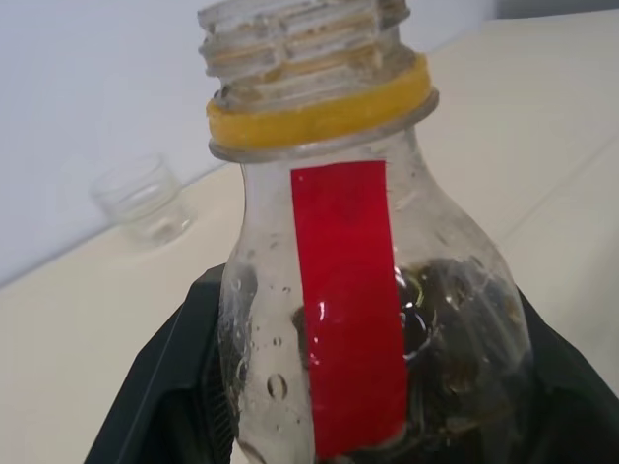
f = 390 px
(1) Of the spot at x=355, y=125 and the spot at x=553, y=213, which is a longer way from the camera?
Solution: The spot at x=553, y=213
(2) Range to the spot at x=203, y=329?
Solution: About 6.8 centimeters
(3) I want to know how far the spot at x=28, y=268 is from the camera.
Solution: About 46.9 centimeters
